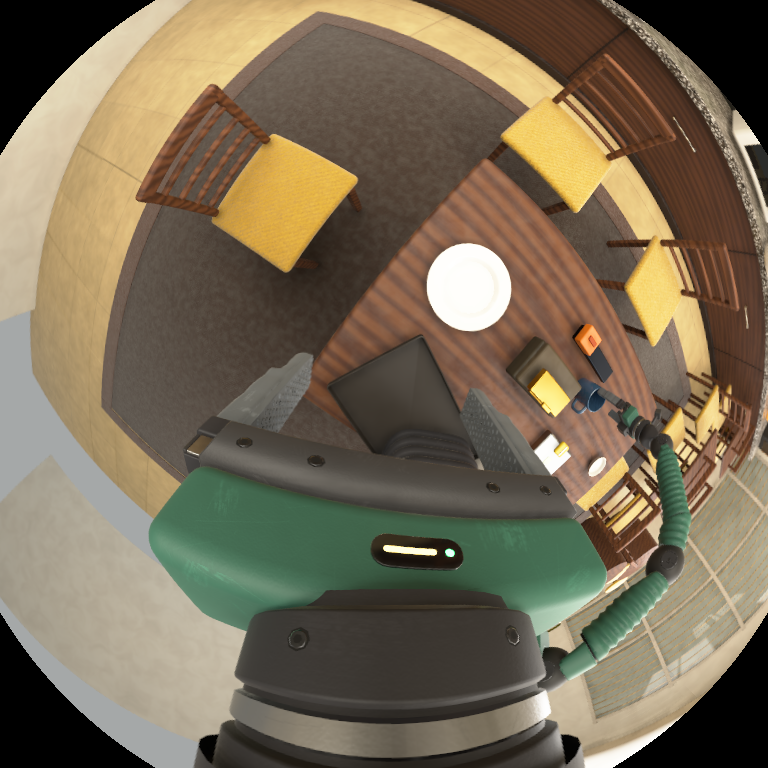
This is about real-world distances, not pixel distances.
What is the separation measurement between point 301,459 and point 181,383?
2.099 m

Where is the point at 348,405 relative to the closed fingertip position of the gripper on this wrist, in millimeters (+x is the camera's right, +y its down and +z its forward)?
(-108, 61, 594)

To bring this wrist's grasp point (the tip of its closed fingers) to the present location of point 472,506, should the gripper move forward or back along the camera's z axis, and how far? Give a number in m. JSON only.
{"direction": "back", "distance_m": 0.124}

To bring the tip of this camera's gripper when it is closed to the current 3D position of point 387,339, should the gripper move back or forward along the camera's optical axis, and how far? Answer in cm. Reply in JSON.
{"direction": "forward", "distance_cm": 52.2}

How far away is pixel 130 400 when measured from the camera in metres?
1.656

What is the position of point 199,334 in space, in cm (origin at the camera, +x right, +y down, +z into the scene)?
(-119.7, -32.1, 144.4)

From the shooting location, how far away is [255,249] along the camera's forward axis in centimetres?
86.9

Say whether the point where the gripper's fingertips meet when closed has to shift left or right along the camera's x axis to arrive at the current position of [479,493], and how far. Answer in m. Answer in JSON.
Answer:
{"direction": "right", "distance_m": 0.022}

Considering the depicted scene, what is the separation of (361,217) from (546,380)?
1168 mm

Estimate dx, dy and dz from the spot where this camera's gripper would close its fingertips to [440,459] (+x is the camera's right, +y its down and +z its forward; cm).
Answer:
(14.4, 19.6, 49.0)

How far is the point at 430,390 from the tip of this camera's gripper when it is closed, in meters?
0.586

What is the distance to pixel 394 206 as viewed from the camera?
1.179m

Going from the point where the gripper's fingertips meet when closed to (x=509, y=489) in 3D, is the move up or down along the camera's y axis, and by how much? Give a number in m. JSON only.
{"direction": "down", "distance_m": 0.029}

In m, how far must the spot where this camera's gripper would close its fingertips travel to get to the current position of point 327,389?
0.573

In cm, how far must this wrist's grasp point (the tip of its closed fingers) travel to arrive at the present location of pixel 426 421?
63.2

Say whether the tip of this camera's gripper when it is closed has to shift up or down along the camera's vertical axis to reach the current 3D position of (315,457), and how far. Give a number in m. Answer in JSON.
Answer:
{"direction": "down", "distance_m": 0.017}

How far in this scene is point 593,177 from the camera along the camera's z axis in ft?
2.225

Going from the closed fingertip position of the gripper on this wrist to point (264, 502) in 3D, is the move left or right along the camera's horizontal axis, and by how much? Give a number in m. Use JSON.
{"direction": "left", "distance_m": 0.029}

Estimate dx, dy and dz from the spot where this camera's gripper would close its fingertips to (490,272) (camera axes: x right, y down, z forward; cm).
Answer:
(27.4, -29.3, 43.9)

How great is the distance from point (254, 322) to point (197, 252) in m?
0.626
